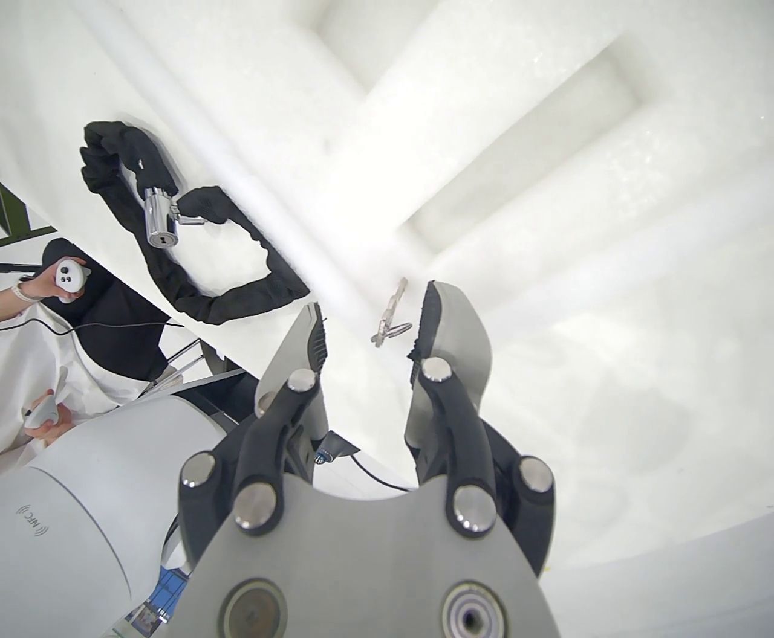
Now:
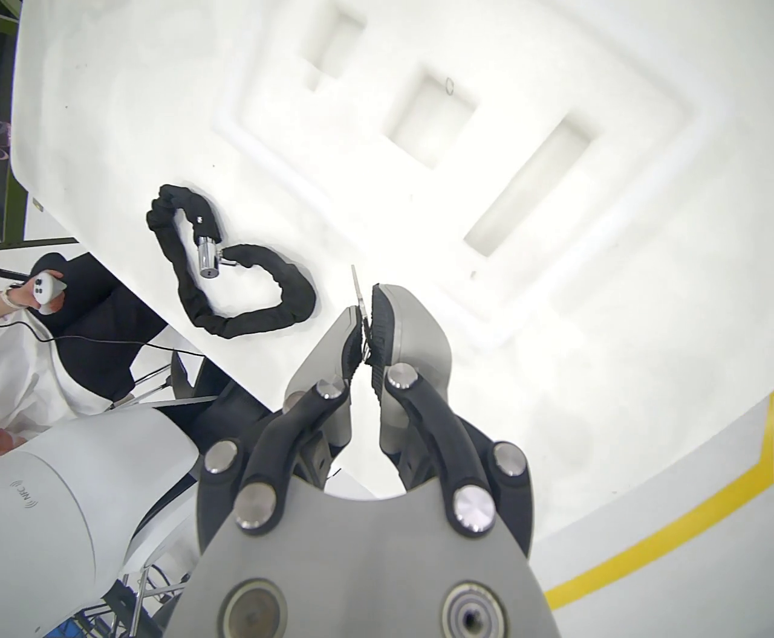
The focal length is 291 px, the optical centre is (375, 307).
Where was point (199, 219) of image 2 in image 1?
[140, 162]
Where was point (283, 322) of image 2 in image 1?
[278, 300]
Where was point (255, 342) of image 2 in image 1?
[254, 325]
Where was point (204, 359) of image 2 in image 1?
hidden
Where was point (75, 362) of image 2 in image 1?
[100, 350]
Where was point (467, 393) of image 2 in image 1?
[562, 386]
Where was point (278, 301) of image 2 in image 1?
[265, 270]
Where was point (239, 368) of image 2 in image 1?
[244, 356]
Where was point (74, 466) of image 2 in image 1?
[86, 477]
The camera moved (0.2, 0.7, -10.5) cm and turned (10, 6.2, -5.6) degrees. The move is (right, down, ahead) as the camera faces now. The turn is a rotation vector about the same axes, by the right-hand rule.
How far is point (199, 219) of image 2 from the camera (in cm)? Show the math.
Match in image 1: (140, 162)
Lens distortion: too large to triangulate
Depth ~ 31.5 cm
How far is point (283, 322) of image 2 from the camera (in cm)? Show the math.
Match in image 1: (278, 300)
Lens distortion: small
Corrected for the turn = (278, 300) rotated by (-10, -6.2, 5.6) degrees = (239, 340)
Parallax in x = 239 - 283 = -44 px
Pixels from centre = 239 - 375 = -136 px
Depth = (focal length * move right - pixels from centre * move ahead) / parallax = (291 * 0.2 - (-136) * (-10.5)) / (-44) = (58.2 - 1428) / (-44) = -1369.8 / (-44) = 31.1 cm
